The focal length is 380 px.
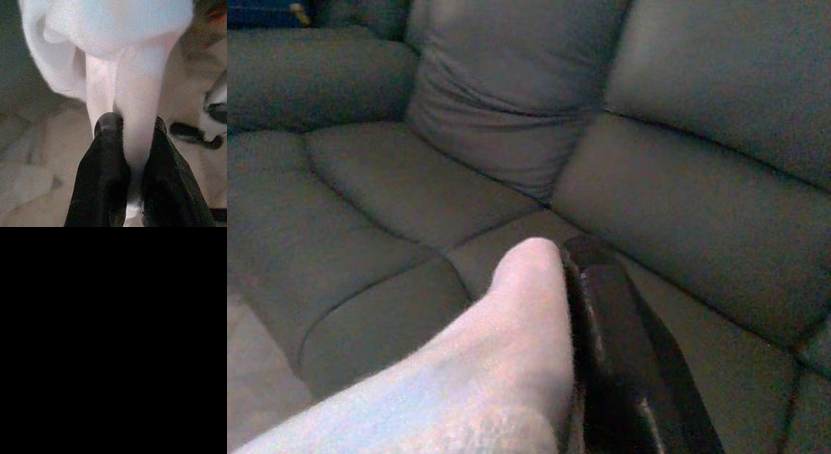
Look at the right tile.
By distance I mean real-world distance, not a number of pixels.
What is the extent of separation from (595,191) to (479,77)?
352 millimetres

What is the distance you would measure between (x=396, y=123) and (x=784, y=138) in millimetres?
809

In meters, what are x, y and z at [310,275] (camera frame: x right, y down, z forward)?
(-0.305, 0.073, 0.530)

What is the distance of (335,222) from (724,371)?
63.5cm

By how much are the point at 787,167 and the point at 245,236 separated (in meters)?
0.844

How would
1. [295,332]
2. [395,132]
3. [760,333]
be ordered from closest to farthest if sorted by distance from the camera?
[295,332] < [760,333] < [395,132]

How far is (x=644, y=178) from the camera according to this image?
2.170ft

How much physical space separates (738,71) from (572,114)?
0.305 meters

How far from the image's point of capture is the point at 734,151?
2.075 ft

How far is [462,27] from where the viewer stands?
0.796 m

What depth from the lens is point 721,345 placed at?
0.554 meters

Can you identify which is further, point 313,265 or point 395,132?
point 395,132

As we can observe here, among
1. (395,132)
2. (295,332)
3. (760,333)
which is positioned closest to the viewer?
(295,332)

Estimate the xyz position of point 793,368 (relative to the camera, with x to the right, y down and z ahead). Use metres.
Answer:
(0.389, 0.213, 0.556)

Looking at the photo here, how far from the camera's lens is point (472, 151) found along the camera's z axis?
81.3 cm

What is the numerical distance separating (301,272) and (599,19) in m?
0.636

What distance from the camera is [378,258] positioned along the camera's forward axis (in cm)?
57.6

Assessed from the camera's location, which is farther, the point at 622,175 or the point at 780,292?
the point at 622,175

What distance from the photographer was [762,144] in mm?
599

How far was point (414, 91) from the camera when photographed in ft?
3.124

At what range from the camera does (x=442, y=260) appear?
60.4 centimetres

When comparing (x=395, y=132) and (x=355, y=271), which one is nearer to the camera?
(x=355, y=271)

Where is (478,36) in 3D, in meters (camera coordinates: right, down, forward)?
(-0.103, -0.381, 0.778)
